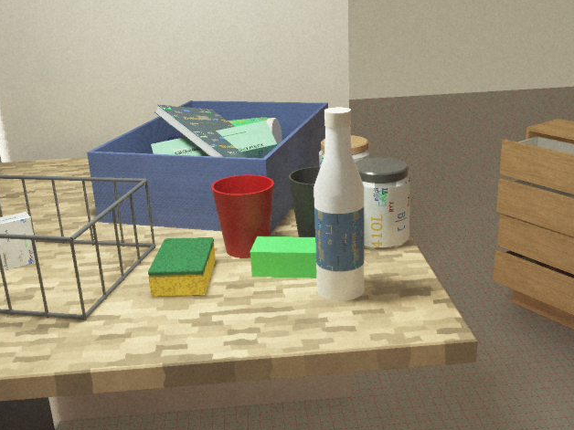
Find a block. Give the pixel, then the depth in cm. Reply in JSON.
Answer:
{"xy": [283, 257], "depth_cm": 88.7}

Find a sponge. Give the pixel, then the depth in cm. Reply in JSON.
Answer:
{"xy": [182, 267], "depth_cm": 85.8}

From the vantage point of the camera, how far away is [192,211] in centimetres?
106.1

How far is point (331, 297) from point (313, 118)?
503 mm

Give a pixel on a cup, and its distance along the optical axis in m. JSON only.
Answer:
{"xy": [243, 211], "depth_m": 0.924}

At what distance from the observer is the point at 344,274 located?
0.818 metres

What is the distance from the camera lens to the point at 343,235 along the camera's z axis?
0.800 meters

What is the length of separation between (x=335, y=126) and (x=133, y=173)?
42.3 cm

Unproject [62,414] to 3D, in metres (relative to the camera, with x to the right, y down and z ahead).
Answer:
(-0.605, 0.540, 1.825)

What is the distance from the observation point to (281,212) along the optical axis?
1.091 metres

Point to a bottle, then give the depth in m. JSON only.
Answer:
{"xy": [339, 214], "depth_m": 0.790}

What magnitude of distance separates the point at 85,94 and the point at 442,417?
1.205 metres

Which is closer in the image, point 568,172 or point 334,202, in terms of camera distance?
point 334,202

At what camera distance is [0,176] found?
3.343ft

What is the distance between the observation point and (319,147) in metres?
1.305

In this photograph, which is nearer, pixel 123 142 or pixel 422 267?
pixel 422 267

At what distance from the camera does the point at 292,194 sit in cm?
94.5

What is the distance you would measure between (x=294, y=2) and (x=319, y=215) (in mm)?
831

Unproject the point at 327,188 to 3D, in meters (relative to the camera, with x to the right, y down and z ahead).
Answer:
(0.047, -0.031, 0.785)

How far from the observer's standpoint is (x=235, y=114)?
1409 millimetres

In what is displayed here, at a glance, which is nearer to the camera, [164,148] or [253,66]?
[164,148]
